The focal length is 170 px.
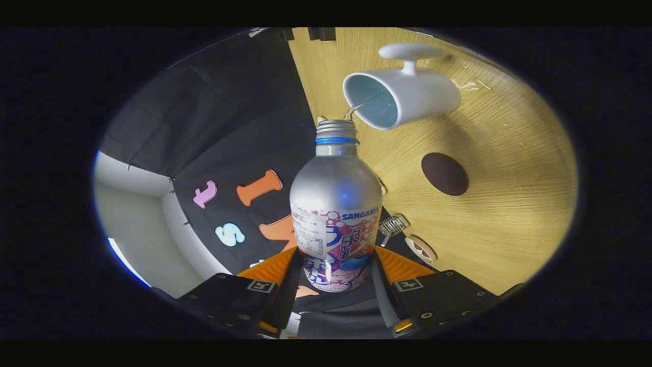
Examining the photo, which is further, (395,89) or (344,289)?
(344,289)

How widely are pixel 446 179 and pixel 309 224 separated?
0.195 m

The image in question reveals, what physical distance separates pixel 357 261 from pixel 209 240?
107.8 centimetres

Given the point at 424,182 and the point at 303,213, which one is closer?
the point at 303,213

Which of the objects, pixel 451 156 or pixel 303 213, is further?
pixel 451 156

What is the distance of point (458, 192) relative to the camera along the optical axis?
173 mm

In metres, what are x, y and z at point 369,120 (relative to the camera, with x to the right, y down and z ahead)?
(0.035, -0.071, 0.135)

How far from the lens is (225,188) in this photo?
761 millimetres

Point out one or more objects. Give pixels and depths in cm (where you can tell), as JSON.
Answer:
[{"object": "dark brown round coaster", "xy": [444, 173], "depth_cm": 18.3}, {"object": "silver aluminium bottle", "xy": [335, 204], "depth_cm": 9.1}, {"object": "wooden table", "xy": [509, 168]}, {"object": "white mug", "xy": [408, 94]}]

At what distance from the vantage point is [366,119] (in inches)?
5.36

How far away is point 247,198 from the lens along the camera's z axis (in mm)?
783

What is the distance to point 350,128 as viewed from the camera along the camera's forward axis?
0.098 meters

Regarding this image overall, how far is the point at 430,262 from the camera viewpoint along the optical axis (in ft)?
1.446

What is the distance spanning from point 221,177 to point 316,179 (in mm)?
866

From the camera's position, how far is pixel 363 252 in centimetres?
11.2

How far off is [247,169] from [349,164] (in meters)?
0.793

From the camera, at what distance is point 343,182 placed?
0.304 feet

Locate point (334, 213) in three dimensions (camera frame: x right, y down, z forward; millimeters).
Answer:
(2, 15, 92)
